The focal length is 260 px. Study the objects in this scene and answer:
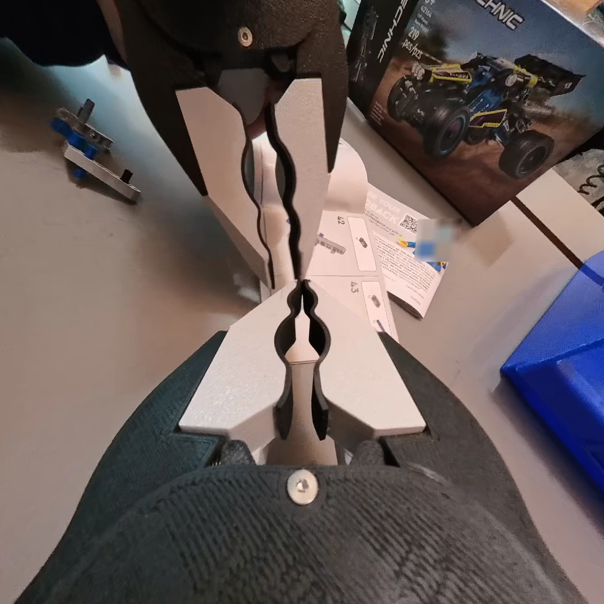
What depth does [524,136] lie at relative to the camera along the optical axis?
23.0cm

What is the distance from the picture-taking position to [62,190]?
0.181 metres

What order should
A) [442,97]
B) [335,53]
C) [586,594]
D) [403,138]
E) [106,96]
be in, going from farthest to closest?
[403,138] > [442,97] > [106,96] > [586,594] > [335,53]

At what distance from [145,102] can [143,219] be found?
3.83 inches

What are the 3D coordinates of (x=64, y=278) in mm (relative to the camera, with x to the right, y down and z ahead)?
(-143, -14, 158)

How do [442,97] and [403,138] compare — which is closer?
[442,97]

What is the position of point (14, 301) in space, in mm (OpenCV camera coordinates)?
(-160, 0, 146)

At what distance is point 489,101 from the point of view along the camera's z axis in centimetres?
23.6

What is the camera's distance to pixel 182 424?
2.52 inches

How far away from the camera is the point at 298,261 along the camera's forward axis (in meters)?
0.159

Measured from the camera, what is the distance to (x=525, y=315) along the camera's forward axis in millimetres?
261

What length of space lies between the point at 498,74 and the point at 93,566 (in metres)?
0.358

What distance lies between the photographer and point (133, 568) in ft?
0.130

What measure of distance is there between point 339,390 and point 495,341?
0.230 metres

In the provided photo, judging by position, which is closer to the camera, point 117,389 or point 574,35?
point 117,389

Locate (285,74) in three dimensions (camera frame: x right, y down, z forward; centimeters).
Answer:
(-0.8, -10.4, 12.1)

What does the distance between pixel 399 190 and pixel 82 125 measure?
28.3 centimetres

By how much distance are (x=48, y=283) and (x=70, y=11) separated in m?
0.167

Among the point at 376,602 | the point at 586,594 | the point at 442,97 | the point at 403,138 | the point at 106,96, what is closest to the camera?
the point at 376,602

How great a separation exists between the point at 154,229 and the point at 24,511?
163mm

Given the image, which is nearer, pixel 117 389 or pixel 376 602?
pixel 376 602

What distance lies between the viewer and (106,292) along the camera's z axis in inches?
6.35

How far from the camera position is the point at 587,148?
53.52 inches
